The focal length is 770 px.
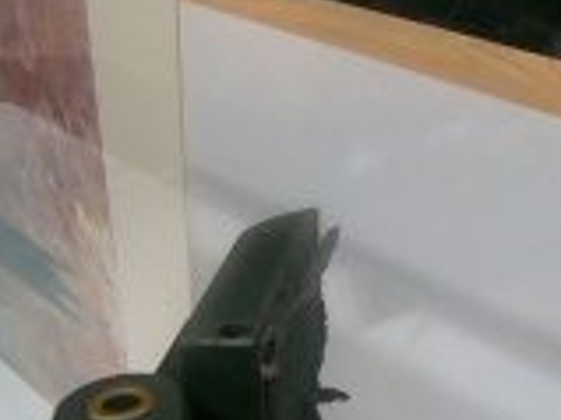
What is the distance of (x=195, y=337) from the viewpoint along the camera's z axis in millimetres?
76

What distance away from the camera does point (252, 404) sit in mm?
75

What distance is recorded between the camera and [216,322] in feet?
0.256

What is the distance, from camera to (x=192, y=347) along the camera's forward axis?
7.5 centimetres

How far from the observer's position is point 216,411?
0.076 m
